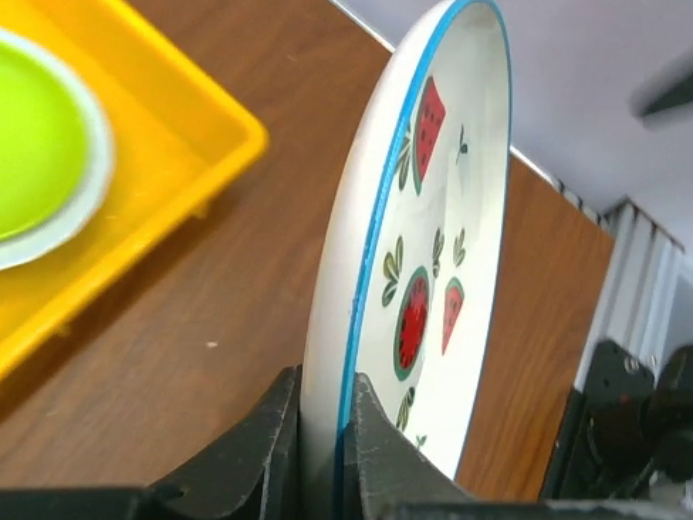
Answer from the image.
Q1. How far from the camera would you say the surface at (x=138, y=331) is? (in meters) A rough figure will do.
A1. 0.37 meters.

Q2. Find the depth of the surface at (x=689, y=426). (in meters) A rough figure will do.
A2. 0.37 meters.

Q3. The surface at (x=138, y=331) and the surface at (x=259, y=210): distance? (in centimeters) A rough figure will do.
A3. 13 centimeters.

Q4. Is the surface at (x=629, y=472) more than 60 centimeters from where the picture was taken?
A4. No.

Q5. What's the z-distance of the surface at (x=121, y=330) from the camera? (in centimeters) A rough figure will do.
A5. 36 centimeters.

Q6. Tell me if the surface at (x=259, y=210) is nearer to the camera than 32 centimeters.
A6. No.

